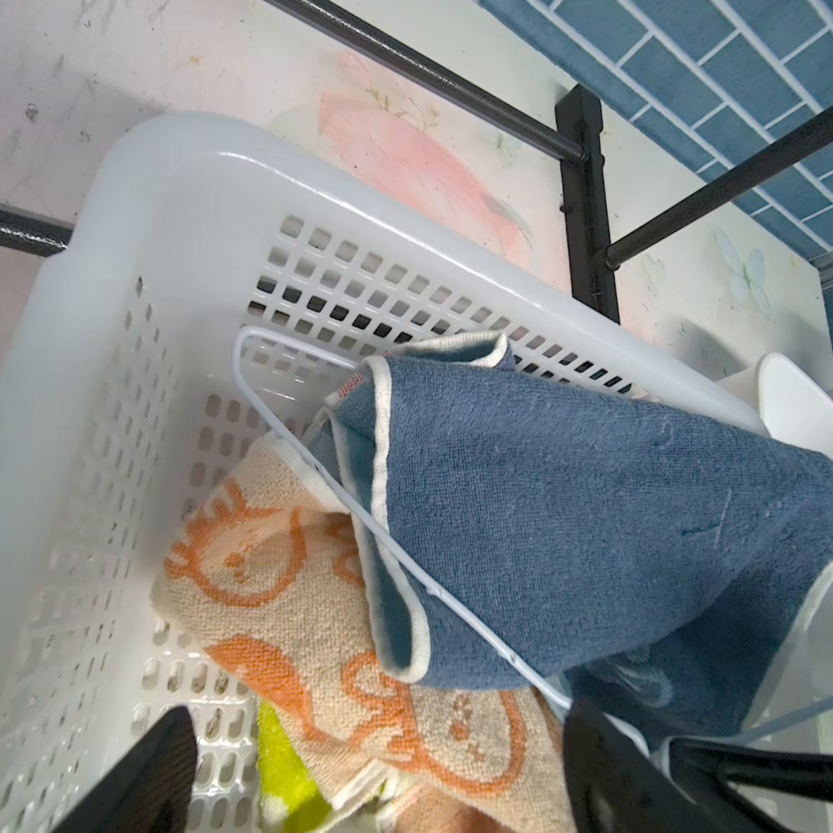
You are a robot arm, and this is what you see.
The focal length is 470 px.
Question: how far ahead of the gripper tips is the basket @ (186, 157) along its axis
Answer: 8.9 centimetres ahead.

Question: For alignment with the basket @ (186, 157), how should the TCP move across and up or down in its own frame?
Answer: Shift 5.4 centimetres left and 9.4 centimetres up.

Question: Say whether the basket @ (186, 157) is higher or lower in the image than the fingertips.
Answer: In the image, the basket @ (186, 157) appears higher than the fingertips.

